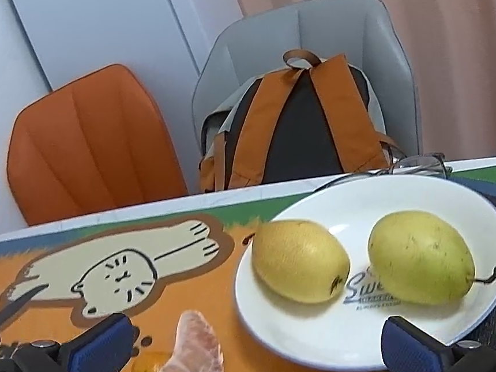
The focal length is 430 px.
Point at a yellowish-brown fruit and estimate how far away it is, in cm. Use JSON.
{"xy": [298, 258], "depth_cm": 30.1}
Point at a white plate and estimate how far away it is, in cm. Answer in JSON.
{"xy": [336, 336], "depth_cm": 29.2}
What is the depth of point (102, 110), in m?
1.092
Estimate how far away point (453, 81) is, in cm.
135.2
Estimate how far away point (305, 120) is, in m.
0.715
